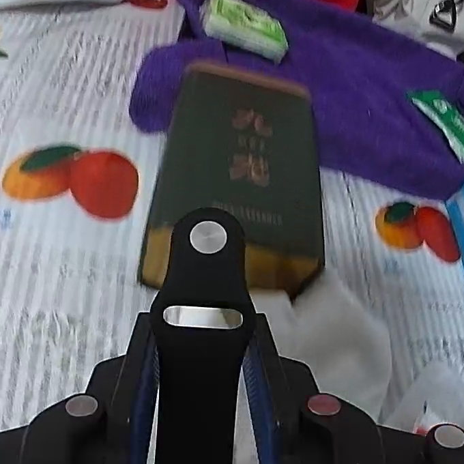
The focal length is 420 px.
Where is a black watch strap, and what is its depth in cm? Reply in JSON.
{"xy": [200, 401], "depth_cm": 10.6}
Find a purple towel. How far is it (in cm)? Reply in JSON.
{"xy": [344, 87], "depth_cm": 35.6}
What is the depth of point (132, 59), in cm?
32.1
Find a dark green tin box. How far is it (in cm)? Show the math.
Position in the image: (241, 169)
Endpoints: (157, 172), (320, 189)
Size in the image = √((320 - 157)² + (189 - 172)²) = 164 px
Real size ≈ 7.8 cm
Depth = focal length · real size / size in the image = 420 · 7.8 / 164 = 20.0 cm
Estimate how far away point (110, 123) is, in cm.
27.5
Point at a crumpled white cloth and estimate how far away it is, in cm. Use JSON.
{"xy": [337, 346], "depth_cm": 18.6}
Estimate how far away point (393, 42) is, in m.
0.399
